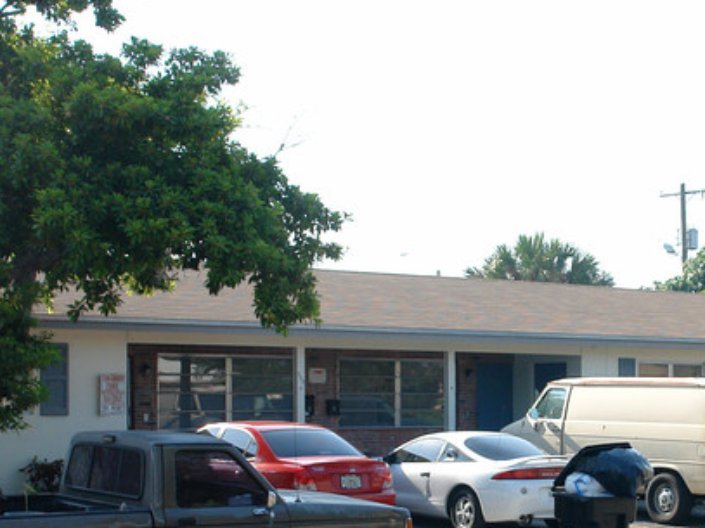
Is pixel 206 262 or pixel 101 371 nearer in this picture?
pixel 206 262

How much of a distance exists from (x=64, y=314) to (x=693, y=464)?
9662mm

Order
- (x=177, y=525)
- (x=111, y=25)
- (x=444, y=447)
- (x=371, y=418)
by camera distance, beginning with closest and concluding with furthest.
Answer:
(x=177, y=525) → (x=111, y=25) → (x=444, y=447) → (x=371, y=418)

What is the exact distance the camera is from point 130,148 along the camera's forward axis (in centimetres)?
1437

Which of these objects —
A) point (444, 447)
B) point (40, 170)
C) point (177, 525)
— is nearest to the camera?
point (177, 525)

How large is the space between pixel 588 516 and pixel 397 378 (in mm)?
13960

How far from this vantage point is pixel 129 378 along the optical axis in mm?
23005

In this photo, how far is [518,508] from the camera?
1819 cm

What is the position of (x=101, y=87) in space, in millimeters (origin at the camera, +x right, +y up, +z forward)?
(-2498, 1748, 14316)

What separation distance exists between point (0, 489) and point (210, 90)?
26.8ft

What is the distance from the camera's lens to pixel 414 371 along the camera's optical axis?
26527 millimetres

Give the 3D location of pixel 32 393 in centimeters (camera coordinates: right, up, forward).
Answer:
(-326, -135, 1437)

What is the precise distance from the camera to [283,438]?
705 inches

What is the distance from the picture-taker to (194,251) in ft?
46.5

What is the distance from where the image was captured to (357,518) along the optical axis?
11465mm

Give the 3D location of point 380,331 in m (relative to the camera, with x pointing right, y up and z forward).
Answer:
(0.49, -1.18, 23.81)

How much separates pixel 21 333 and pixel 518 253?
42328 mm

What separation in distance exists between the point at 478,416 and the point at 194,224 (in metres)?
15.1

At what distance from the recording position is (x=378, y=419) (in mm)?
26028

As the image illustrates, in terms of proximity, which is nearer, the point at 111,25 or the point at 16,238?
the point at 16,238

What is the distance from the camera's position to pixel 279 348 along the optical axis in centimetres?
2428

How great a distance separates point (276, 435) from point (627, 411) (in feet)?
19.6

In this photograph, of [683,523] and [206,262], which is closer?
[206,262]
